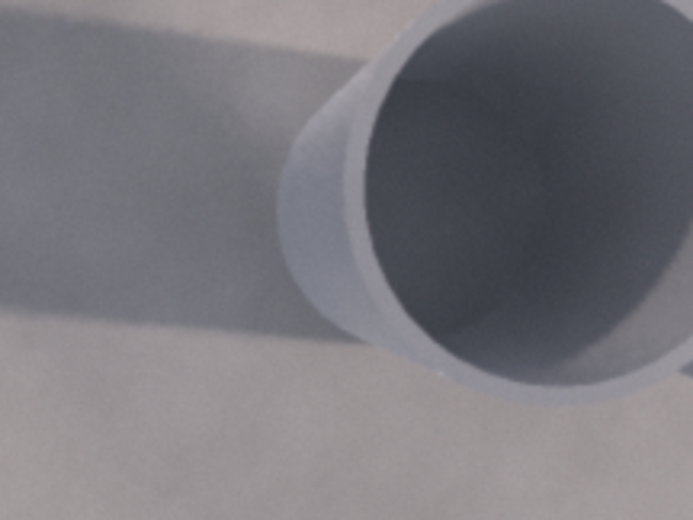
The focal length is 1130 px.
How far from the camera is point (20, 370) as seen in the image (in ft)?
0.863

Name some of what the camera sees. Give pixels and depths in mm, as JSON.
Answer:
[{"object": "mug", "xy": [553, 194], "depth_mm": 272}]

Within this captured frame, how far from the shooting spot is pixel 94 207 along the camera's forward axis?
10.46 inches

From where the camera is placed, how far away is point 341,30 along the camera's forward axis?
0.901ft

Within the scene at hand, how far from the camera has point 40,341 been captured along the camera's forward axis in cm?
26.4

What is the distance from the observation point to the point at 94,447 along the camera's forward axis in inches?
10.47

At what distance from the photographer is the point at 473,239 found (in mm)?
276
